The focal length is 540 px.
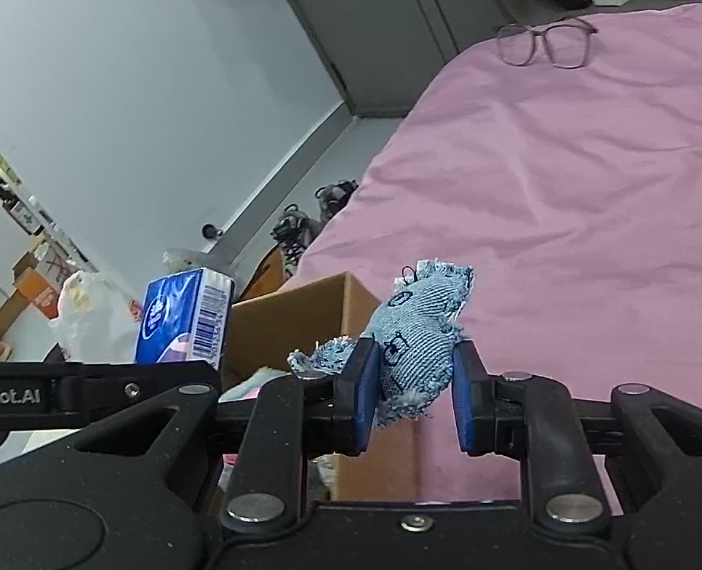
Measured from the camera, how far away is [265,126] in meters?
1.575

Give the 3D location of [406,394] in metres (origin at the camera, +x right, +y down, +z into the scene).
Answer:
(0.014, 0.028, 0.136)

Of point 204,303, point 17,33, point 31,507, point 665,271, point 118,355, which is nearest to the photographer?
point 31,507

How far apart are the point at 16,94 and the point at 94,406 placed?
1274 millimetres

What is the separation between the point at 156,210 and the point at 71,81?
0.418 metres

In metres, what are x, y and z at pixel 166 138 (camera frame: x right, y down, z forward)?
(-0.508, -0.381, 1.375)

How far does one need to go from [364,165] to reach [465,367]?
4.946 feet

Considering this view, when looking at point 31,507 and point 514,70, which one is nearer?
point 31,507

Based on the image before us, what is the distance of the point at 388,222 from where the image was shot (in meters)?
0.516

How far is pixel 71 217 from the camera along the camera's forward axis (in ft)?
4.176

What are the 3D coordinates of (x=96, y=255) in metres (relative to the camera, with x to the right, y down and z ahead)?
(-0.697, -0.063, 1.369)

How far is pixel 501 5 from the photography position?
0.694m

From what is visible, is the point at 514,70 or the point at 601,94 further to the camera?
the point at 514,70

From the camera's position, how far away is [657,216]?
355 millimetres

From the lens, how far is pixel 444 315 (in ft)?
0.471

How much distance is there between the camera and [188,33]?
1.339 m

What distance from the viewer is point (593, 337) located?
325 millimetres

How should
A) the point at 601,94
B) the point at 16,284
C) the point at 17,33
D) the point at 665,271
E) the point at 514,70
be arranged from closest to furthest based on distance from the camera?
the point at 665,271, the point at 601,94, the point at 514,70, the point at 17,33, the point at 16,284

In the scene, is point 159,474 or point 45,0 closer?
point 159,474

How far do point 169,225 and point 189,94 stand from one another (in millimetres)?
362

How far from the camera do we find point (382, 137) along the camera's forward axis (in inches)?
64.22

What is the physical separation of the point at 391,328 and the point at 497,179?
1.208 feet

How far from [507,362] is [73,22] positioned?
1305 mm
